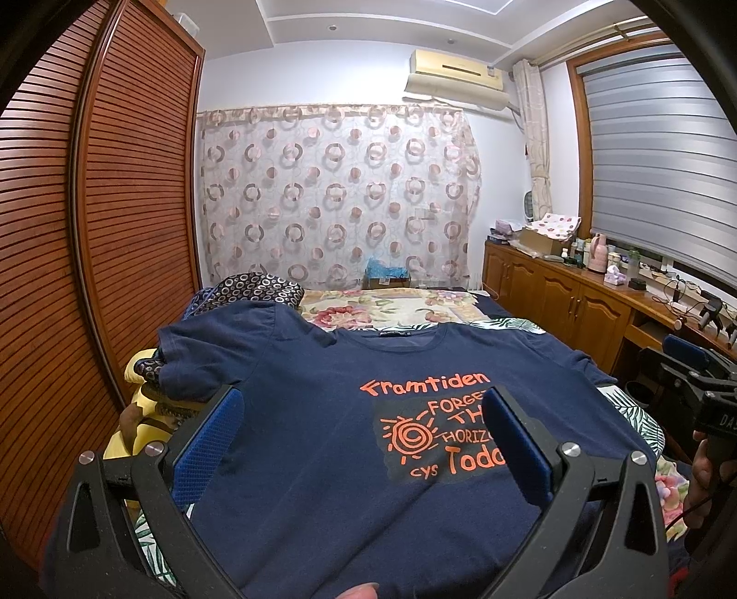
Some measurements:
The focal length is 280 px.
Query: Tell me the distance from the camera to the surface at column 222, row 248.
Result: 2.09 metres.
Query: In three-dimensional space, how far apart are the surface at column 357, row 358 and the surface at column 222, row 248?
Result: 2.08 metres.
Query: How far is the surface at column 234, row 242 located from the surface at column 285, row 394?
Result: 2.07 metres.
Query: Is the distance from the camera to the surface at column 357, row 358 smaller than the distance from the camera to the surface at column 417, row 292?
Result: Yes.
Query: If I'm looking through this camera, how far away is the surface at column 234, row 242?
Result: 2.08 metres.
